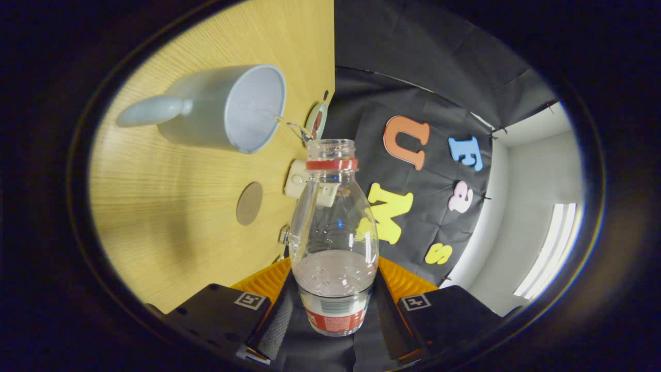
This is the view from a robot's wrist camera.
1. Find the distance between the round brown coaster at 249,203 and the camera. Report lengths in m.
The round brown coaster at 249,203 sits about 0.331 m away.
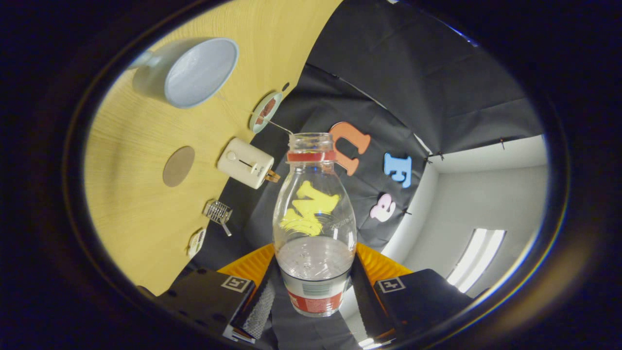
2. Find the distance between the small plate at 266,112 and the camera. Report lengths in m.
The small plate at 266,112 sits about 0.602 m away.
